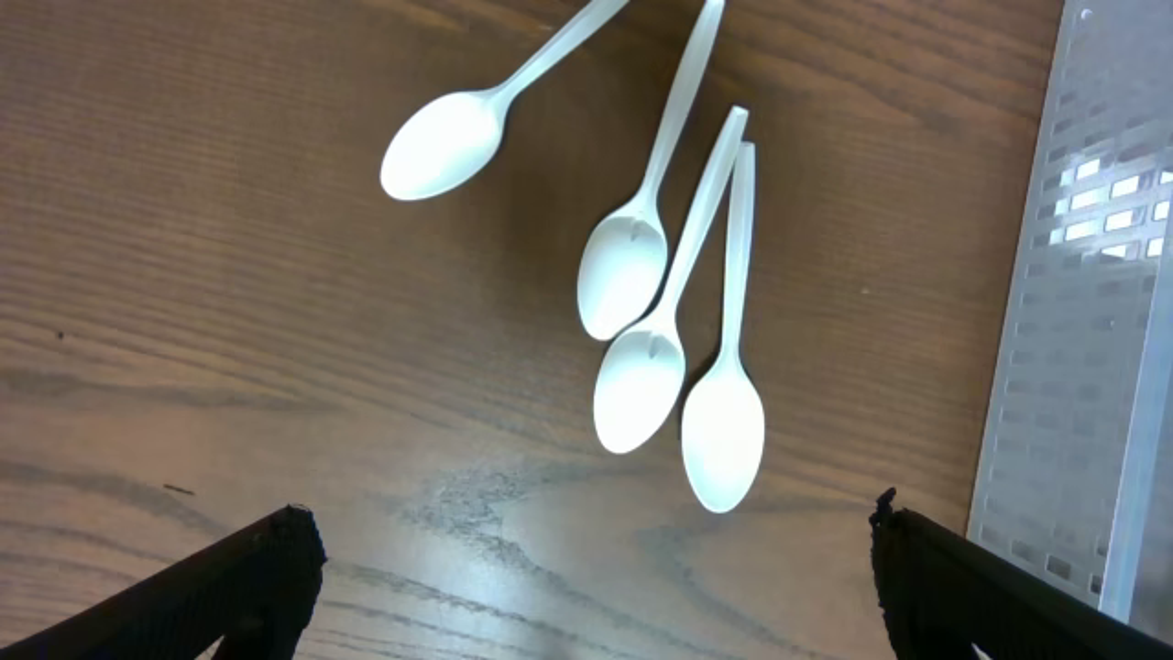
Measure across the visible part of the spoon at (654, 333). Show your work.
Actual size ≈ 16.5 cm
Edge pixels: (615, 452), (727, 117)
Apparent size = √((727 - 615)² + (452 - 117)²) = 353 px
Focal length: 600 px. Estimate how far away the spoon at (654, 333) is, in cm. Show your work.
Depth = focal length · actual size / apparent size = 600 · 16.5 / 353 = 28.0 cm
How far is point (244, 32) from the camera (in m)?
0.271
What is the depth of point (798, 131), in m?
0.282
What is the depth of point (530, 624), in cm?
27.2
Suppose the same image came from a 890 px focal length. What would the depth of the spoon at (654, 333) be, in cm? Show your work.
Depth = focal length · actual size / apparent size = 890 · 16.5 / 353 = 41.6 cm
